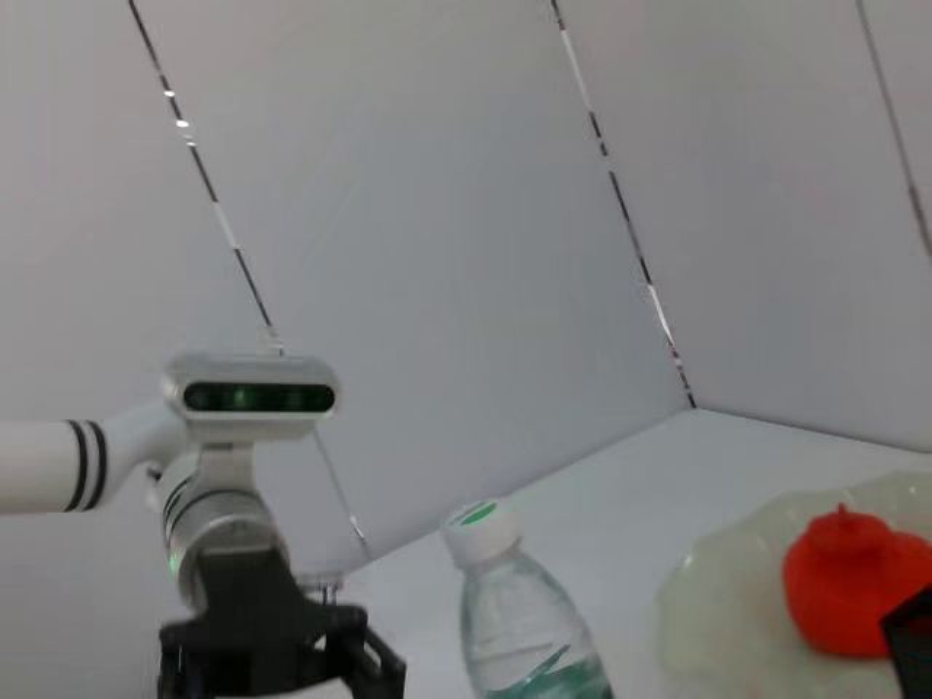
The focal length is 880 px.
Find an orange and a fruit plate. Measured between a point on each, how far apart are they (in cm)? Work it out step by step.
Orange: at (849, 580), depth ≈ 47.5 cm
Fruit plate: at (728, 619), depth ≈ 52.4 cm
Offset in the image plane ≈ 6.2 cm
Depth offset = 52.4 - 47.5 = 4.9 cm
Distance = √(offset in the image plane² + depth offset²) = √(6.2² + 4.9²) = 7.9 cm
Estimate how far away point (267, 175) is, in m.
0.875
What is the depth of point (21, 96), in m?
0.812
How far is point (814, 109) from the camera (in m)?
0.653
